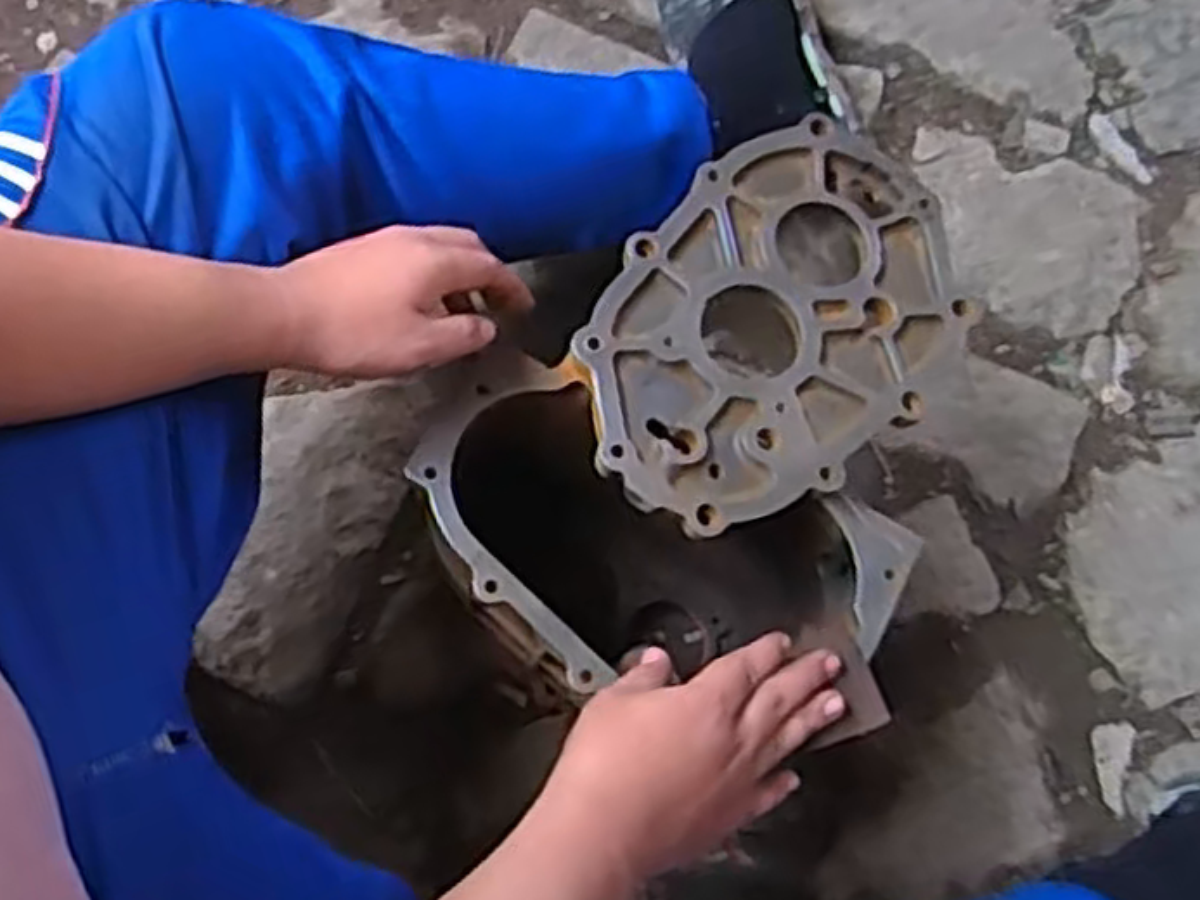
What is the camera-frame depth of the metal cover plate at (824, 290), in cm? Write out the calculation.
Opposite edges: (623, 489), (926, 187)
True span parallel to the image plane: about 25.5 cm
Apparent span = sqrt((926 - 623)^2 + (489 - 187)^2) = 428 px
Focal length: about 1190 px
Depth = focal length * true span / apparent span = 1190 * 25.5 / 428 = 70.9 cm
